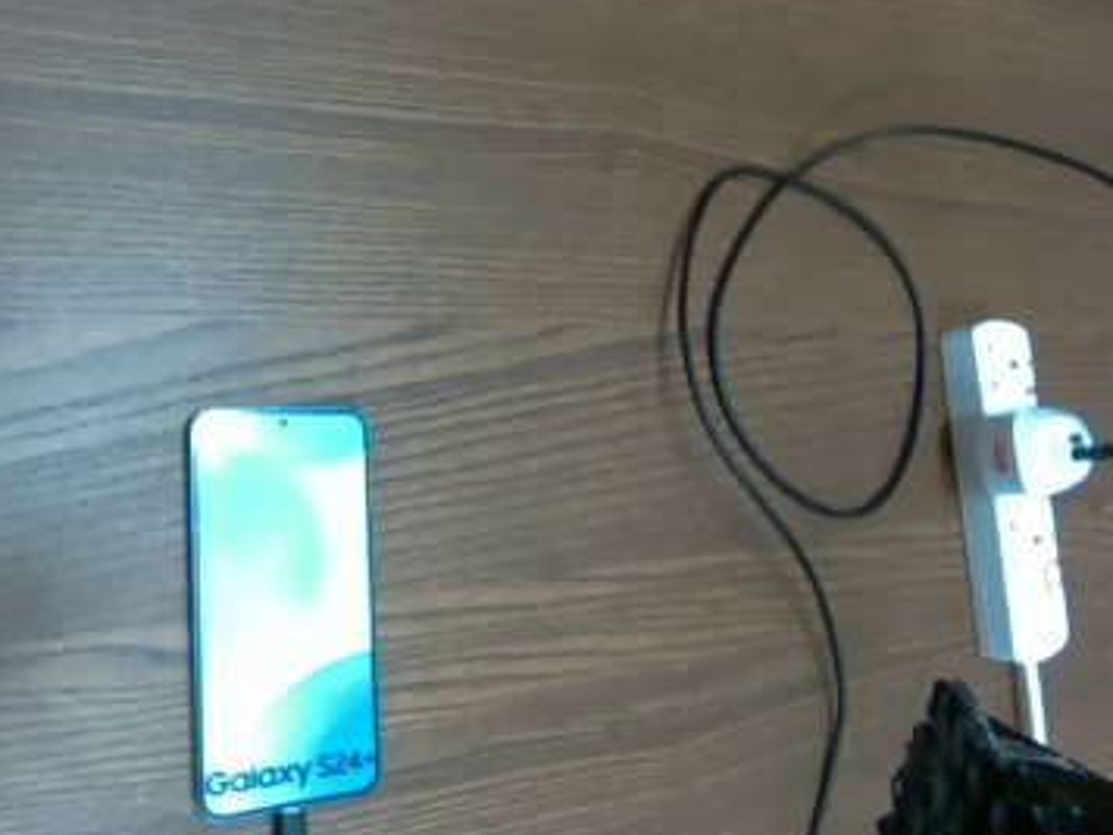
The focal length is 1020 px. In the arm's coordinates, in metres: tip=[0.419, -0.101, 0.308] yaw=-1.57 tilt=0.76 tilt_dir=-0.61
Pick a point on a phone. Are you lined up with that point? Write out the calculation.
Phone: pixel (289, 720)
Where the gripper would land if lowered straight down: (14, 593)
Offset right in the image ≈ 0.104 m
Offset up in the image ≈ -0.050 m
Image right, in the arm's axes = (cos(yaw), sin(yaw)) = (cos(-1.57), sin(-1.57)) = (0.001, -1.000)
Image up, in the arm's axes = (-sin(yaw), cos(yaw)) = (1.000, 0.001)
Move = offset right * image right + offset up * image up = 0.104 * (0.001, -1.000) + (-0.050) * (1.000, 0.001) = (-0.050, -0.104) m
Target = tip + move = (0.419, -0.101) + (-0.050, -0.104) = (0.369, -0.205) m
Distance to move = sqrt((-0.050)^2 + (-0.104)^2) = 0.115 m
Lined up (within 0.02 m)? 0.115 >= 0.02, so no
